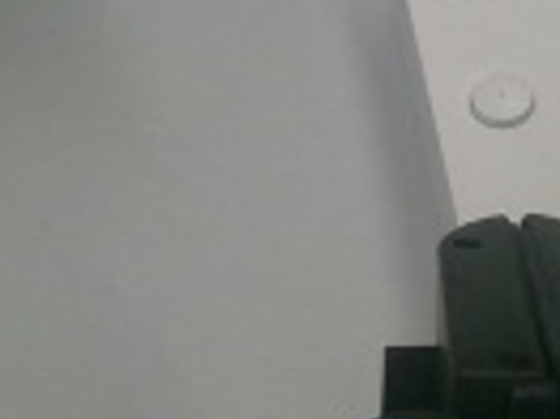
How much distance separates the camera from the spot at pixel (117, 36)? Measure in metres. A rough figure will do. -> 0.29 m.
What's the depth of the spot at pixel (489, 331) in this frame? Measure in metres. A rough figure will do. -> 0.08 m.
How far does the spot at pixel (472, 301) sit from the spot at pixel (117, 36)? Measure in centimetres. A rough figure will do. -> 22 cm.
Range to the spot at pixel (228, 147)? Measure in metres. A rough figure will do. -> 0.26 m.
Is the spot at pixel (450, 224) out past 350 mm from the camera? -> Nope.
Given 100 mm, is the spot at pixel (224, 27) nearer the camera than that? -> Nope.
